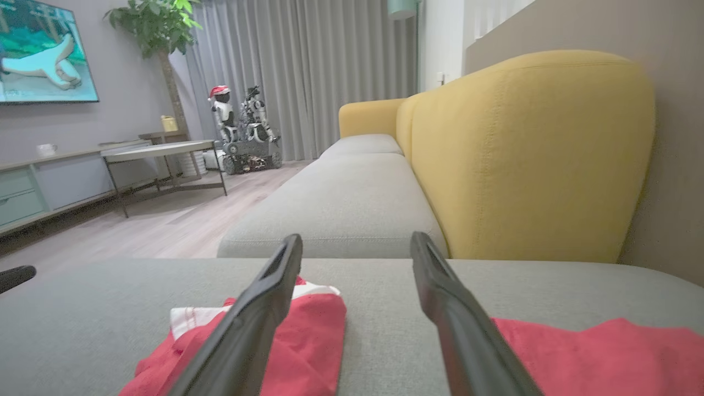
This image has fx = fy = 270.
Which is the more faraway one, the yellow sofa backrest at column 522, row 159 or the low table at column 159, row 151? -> low table
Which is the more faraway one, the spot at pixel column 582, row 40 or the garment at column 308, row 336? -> spot at pixel column 582, row 40
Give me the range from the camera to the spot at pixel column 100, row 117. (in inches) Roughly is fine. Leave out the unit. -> 93
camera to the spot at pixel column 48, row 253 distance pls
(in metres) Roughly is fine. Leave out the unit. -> 1.49
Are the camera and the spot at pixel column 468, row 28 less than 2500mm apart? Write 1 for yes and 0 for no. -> 1
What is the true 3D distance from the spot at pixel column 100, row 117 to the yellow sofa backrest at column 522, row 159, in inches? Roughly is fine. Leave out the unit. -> 131
